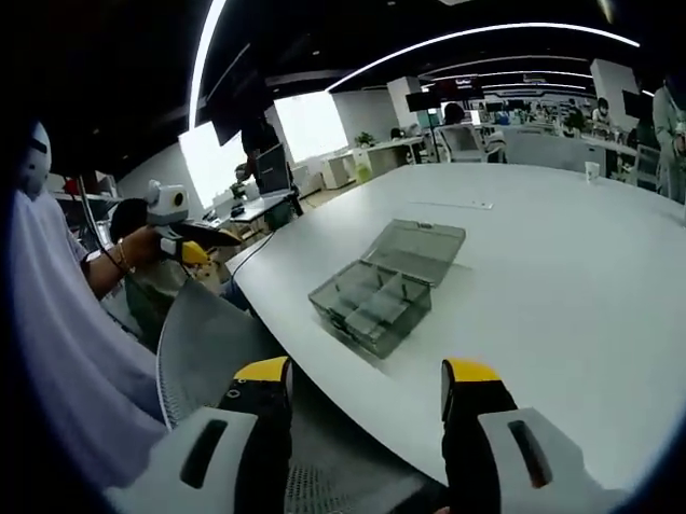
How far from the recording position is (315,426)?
0.700ft

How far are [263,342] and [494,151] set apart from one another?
8.020 ft

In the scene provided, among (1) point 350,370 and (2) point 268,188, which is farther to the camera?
(2) point 268,188

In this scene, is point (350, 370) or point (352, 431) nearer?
point (352, 431)

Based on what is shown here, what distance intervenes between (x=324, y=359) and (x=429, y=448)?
192mm

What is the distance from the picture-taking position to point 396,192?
2.947 ft

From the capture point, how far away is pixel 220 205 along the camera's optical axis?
256.6cm

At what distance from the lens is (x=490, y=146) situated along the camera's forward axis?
1874mm

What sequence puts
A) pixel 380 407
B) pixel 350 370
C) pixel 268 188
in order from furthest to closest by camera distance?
pixel 268 188, pixel 350 370, pixel 380 407

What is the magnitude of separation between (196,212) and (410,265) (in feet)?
15.699

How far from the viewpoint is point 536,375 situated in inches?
6.19

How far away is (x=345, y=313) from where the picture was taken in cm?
30.8

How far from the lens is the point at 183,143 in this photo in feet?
11.073

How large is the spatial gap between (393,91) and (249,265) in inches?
257.14

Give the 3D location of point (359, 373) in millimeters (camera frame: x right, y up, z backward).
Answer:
(20, -149, -264)

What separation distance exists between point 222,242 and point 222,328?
0.145 m

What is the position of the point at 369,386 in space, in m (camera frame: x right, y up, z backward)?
(0.030, -0.157, -0.243)

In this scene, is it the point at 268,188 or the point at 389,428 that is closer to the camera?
the point at 389,428

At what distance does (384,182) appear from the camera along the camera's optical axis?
44.00 inches

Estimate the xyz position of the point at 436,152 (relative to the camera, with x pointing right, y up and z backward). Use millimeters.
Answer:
(1732, 1996, -3723)

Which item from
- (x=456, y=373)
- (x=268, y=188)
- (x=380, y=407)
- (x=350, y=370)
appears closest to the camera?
(x=456, y=373)

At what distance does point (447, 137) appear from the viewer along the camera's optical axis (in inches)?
73.86

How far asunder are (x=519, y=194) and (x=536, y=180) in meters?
0.208
